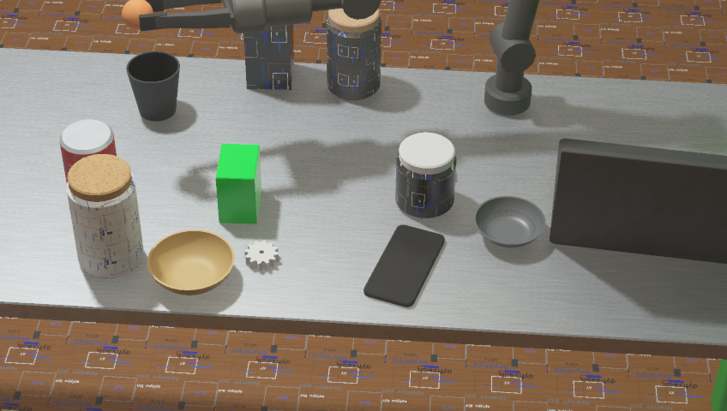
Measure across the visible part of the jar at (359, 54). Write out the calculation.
Actual span ~ 8.0 cm
Endpoints: (327, 54), (380, 54)
Span in pixels = 380 - 327 = 53 px
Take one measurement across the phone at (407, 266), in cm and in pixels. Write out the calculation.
Actual span ~ 6.9 cm
Endpoints: (382, 254), (426, 276)
Span in pixels = sqrt((426 - 382)**2 + (276 - 254)**2) = 49 px
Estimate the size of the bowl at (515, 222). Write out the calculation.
Actual span ~ 9.7 cm
Endpoints: (474, 222), (544, 222)
Span in pixels = 544 - 474 = 70 px
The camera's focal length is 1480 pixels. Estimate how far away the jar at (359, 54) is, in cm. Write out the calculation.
Depth = focal length * actual span / span in pixels = 1480 * 8.0 / 53 = 223.4 cm
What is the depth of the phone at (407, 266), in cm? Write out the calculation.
Depth = focal length * actual span / span in pixels = 1480 * 6.9 / 49 = 208.4 cm
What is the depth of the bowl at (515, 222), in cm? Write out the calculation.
Depth = focal length * actual span / span in pixels = 1480 * 9.7 / 70 = 205.1 cm
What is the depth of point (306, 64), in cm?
233.3
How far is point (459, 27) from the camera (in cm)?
370.9
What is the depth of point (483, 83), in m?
2.30
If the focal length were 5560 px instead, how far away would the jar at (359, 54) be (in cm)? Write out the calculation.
Depth = focal length * actual span / span in pixels = 5560 * 8.0 / 53 = 839.2 cm
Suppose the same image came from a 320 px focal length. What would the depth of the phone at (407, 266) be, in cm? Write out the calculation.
Depth = focal length * actual span / span in pixels = 320 * 6.9 / 49 = 45.1 cm
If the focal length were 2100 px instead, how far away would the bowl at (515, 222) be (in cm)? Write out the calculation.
Depth = focal length * actual span / span in pixels = 2100 * 9.7 / 70 = 291.0 cm
